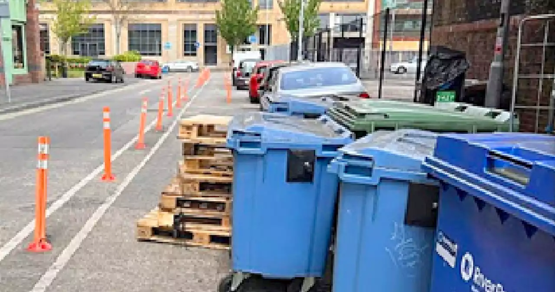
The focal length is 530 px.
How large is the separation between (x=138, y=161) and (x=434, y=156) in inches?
288

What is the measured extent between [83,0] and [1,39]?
4595 centimetres

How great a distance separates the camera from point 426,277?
3191 millimetres

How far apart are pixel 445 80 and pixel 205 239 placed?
6.75 metres

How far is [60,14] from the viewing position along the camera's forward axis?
50375 millimetres

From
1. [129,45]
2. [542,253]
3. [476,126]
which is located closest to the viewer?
[542,253]

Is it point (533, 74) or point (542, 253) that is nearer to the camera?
point (542, 253)

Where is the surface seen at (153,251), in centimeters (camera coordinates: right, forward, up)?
(-122, 520, -104)

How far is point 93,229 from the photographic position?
579 centimetres

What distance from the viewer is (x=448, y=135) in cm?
287

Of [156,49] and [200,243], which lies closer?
[200,243]

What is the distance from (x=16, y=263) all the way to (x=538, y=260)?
442 centimetres

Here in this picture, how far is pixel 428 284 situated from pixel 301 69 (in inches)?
357

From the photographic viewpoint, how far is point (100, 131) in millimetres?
12812

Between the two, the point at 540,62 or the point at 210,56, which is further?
the point at 210,56

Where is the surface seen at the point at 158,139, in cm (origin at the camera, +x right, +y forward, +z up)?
(-271, 1202, 15)

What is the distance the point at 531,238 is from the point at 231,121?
109 inches

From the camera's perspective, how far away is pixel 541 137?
288 centimetres

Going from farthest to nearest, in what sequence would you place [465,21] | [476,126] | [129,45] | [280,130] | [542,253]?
[129,45], [465,21], [476,126], [280,130], [542,253]

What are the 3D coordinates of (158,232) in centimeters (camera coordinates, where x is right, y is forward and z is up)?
(-123, 542, -89)

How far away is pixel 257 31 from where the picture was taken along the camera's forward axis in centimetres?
7288

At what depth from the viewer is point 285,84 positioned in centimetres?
1154

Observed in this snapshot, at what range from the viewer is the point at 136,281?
4535mm
